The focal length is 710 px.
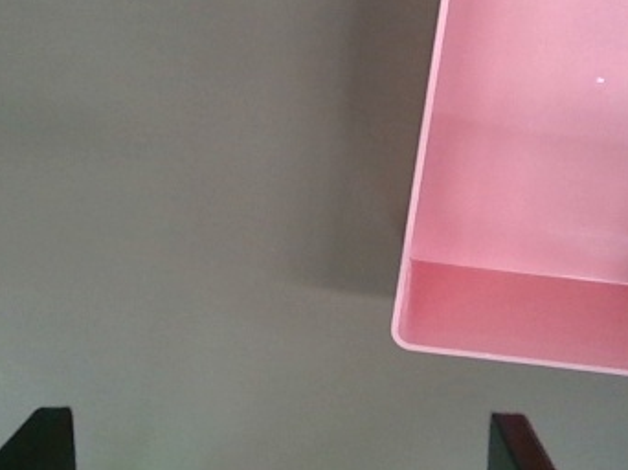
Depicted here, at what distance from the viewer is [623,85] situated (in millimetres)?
462

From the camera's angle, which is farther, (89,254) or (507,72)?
(89,254)

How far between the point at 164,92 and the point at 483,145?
228mm

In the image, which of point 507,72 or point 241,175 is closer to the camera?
point 507,72

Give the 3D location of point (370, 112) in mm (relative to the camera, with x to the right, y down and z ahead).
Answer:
(39, -85, 491)

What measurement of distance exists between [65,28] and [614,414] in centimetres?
51.7

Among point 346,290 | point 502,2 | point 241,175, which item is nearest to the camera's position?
point 502,2

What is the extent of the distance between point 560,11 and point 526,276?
19.4 centimetres

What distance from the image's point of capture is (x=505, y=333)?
46.9cm

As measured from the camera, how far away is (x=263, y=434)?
0.63 metres

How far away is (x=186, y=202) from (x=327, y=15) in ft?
0.58

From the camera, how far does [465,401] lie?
1.950 ft

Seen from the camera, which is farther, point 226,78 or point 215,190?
point 215,190

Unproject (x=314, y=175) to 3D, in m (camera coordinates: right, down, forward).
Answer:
(0.001, -0.044, 0.516)

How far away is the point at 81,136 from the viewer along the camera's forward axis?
0.52 m

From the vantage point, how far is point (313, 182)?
1.701 feet

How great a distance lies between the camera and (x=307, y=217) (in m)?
0.53

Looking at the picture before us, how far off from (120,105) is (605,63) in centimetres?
33.6

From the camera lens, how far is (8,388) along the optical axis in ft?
2.08

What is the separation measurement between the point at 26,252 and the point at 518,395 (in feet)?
1.35

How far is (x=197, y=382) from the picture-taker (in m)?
0.61

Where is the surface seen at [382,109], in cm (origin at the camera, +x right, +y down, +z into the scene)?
(4.8, -8.8, 48.8)

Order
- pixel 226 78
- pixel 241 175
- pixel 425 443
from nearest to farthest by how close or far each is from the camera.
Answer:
pixel 226 78 < pixel 241 175 < pixel 425 443
